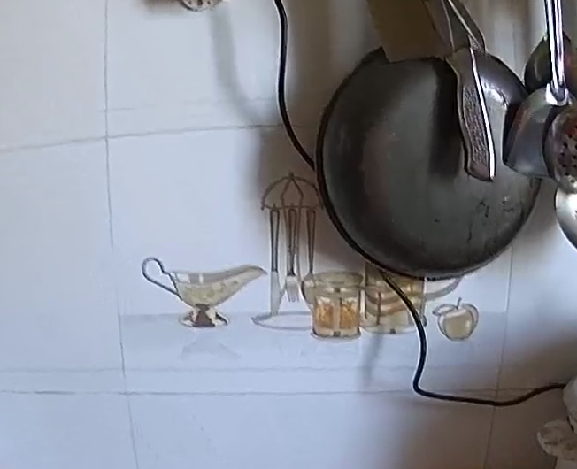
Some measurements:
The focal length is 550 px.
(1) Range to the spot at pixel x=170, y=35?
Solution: It's 55.0 centimetres away.
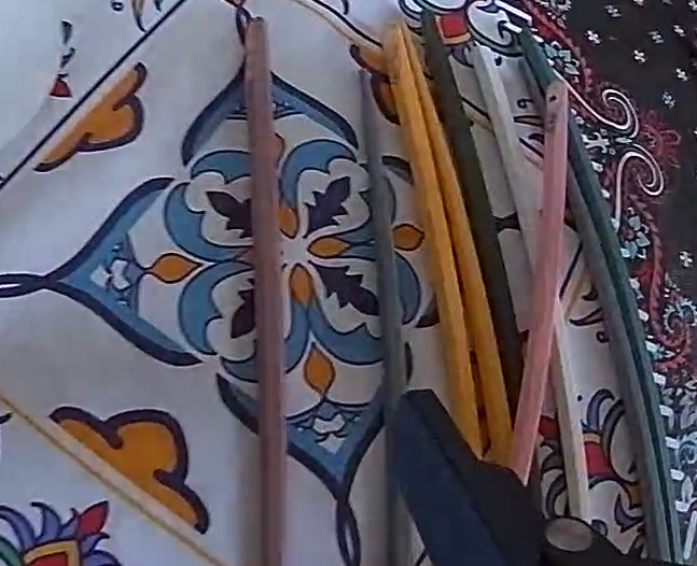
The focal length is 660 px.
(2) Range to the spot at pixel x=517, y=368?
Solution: It's 17.1 centimetres away.
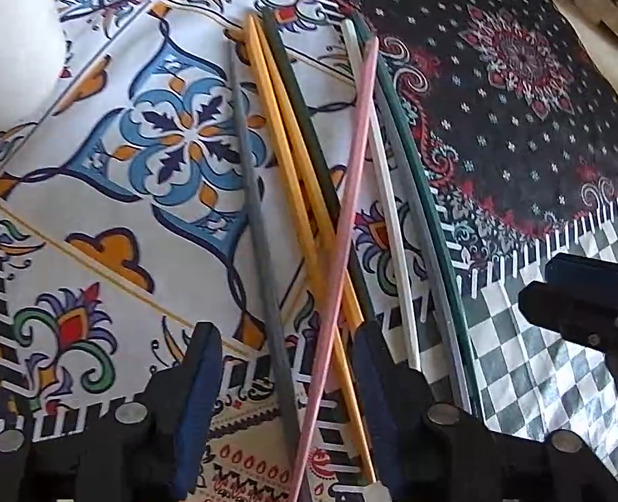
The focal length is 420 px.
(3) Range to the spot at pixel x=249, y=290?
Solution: It's 16.6 centimetres away.
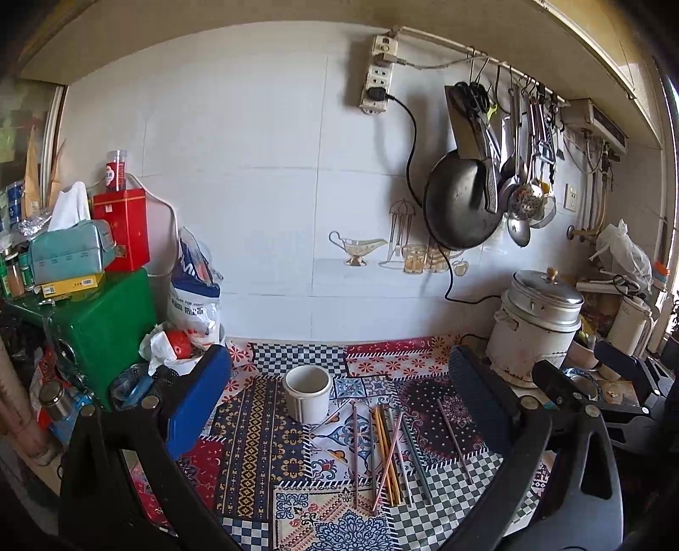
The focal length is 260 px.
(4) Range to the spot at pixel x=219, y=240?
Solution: It's 54.7 centimetres away.
